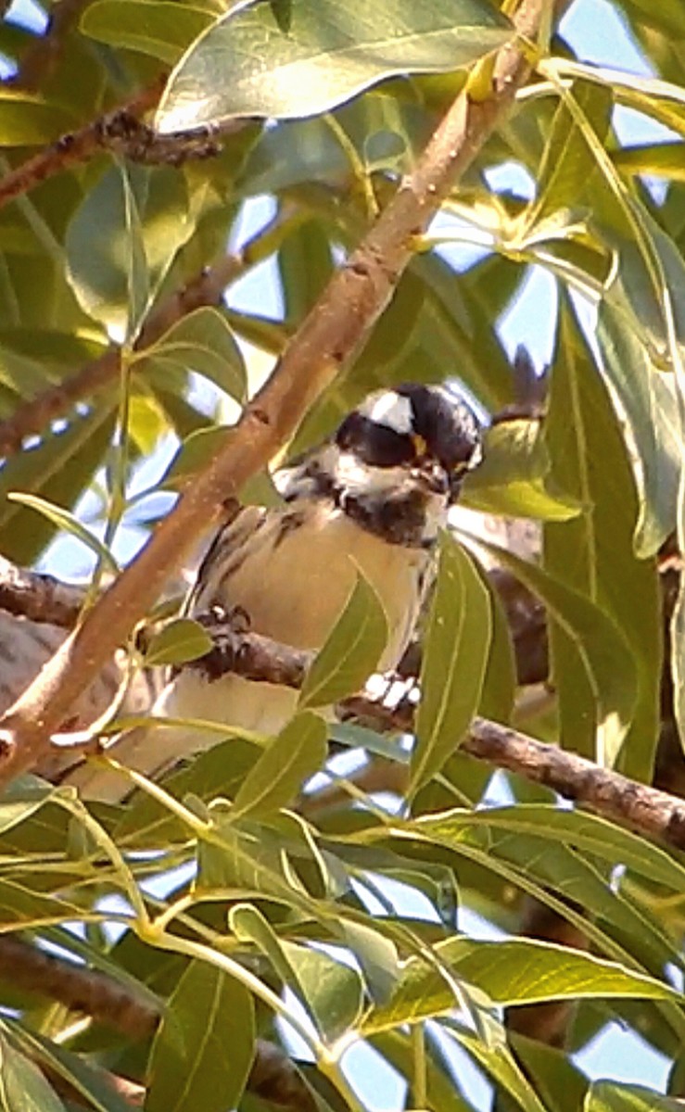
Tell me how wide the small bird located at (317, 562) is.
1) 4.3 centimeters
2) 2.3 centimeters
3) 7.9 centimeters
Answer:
1
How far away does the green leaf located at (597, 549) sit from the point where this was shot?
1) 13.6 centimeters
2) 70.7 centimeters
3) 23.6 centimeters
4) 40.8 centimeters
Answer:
2
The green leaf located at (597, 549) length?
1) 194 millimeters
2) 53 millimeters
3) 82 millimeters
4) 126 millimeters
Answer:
3
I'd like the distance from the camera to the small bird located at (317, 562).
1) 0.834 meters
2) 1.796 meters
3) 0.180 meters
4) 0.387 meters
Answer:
1
